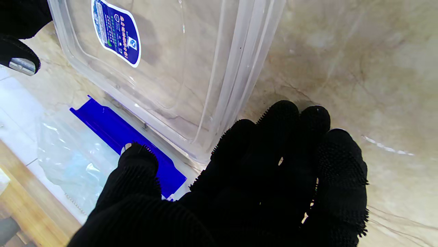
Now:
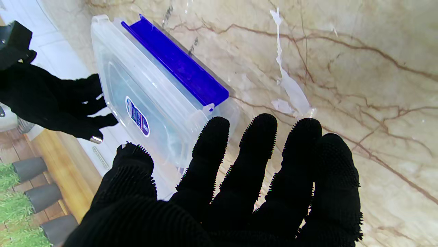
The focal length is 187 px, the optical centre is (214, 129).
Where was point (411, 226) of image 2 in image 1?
out of view
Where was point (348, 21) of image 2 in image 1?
hidden
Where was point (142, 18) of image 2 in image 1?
[90, 98]
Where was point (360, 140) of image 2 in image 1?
hidden
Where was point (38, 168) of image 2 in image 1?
[11, 230]
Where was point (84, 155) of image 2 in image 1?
[59, 205]
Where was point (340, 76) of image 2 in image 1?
hidden
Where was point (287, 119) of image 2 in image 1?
hidden
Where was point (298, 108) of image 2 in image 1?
hidden
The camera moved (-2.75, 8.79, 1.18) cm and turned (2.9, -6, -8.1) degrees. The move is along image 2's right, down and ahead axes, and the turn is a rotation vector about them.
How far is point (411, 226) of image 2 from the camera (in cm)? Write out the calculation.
Same point in image 1: out of view, so can't triangulate
Depth ≈ 13.2 cm
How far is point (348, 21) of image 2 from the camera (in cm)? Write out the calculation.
Same point in image 1: hidden, so can't triangulate
Depth ≈ 11.3 cm
